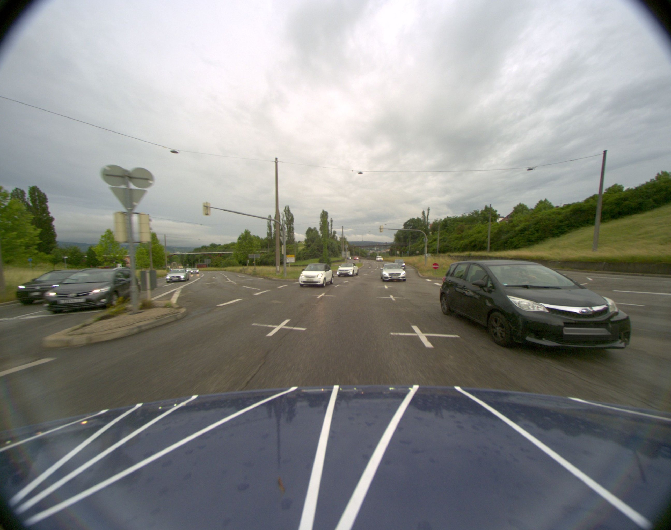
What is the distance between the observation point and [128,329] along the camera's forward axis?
577cm

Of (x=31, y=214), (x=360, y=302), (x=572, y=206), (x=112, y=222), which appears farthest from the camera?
(x=572, y=206)

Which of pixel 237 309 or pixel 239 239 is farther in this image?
pixel 239 239

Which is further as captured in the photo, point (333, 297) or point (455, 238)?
point (455, 238)

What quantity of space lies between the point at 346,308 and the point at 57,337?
790 centimetres

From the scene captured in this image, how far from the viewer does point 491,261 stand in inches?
1712

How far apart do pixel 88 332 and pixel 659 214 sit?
49.8m

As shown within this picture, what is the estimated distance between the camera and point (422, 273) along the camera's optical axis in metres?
26.0

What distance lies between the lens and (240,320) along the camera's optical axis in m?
7.12

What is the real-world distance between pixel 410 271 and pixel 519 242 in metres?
25.6

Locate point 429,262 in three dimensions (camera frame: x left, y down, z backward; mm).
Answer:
(-13303, -817, -33821)

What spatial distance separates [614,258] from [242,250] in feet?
207

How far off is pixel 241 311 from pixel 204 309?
1521 mm

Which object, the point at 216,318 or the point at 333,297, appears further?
the point at 333,297

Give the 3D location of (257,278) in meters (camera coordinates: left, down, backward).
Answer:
(8.67, 1.18, -25.68)

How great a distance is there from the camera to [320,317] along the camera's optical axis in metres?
7.29

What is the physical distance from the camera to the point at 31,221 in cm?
1761

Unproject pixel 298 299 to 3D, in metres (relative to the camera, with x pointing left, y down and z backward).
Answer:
(1.77, 1.47, -10.76)

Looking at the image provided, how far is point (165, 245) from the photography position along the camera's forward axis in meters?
67.7

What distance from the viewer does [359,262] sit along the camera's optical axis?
211 ft

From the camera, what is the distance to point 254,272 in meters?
32.6

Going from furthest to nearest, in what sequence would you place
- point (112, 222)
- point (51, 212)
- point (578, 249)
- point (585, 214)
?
point (51, 212) > point (585, 214) > point (578, 249) > point (112, 222)

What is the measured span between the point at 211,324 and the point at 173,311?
7.15ft
